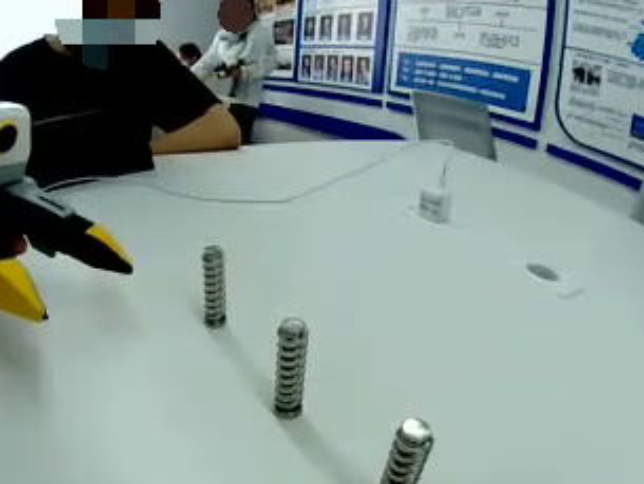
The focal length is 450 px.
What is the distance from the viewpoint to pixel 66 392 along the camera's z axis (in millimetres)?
223

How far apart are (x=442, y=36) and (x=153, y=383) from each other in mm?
2742

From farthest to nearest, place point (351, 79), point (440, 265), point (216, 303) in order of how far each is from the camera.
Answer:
point (351, 79) > point (440, 265) > point (216, 303)

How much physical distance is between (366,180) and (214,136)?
1.112ft

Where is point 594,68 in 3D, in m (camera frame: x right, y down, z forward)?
(1.297, -0.885, 1.742)

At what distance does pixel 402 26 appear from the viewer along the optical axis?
2717 mm

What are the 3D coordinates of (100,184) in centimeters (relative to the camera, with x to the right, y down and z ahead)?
(-34.6, -10.1, 64.2)

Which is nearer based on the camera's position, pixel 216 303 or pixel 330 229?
pixel 216 303

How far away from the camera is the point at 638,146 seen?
1.646 meters

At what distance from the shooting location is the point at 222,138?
0.880m

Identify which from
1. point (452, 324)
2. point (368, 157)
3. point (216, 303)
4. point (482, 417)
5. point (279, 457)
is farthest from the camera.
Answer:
point (368, 157)

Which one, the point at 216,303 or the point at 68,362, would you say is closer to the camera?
the point at 68,362

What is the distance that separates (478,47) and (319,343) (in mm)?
2485

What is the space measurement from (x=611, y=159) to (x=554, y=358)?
6.457ft

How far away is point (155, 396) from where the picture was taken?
23.2cm

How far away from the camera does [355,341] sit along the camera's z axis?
30.4 cm

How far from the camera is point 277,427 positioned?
0.220m

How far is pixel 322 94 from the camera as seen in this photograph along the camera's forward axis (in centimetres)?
356.9

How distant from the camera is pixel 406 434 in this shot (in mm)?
151

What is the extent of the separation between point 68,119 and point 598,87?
2.136m

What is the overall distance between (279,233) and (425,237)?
168 millimetres

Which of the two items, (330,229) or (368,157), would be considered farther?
(368,157)

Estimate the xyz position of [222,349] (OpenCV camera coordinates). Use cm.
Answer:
(-6.5, 7.0, 28.0)
